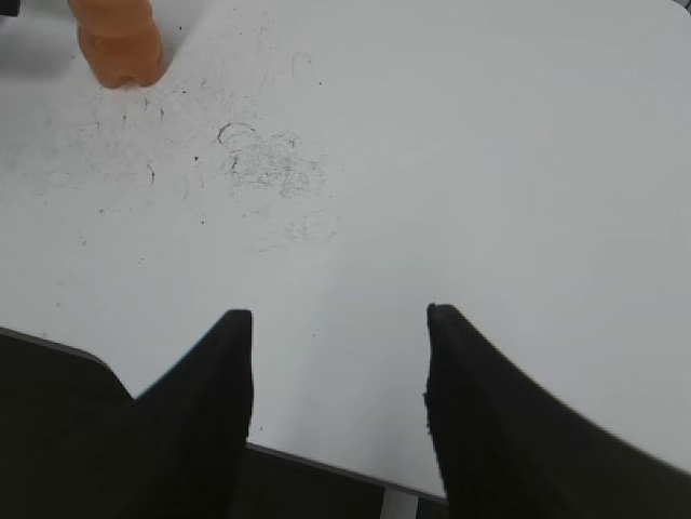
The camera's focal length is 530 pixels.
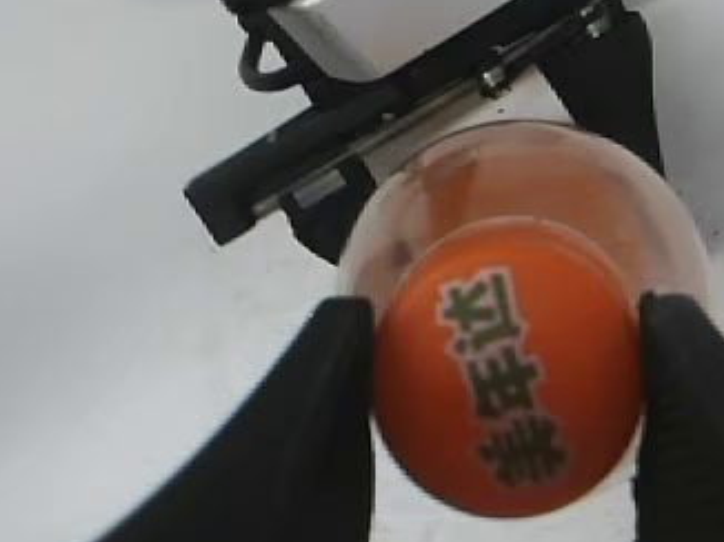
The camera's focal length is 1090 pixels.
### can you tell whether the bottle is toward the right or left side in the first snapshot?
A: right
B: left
B

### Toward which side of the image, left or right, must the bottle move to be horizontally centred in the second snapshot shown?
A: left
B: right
A

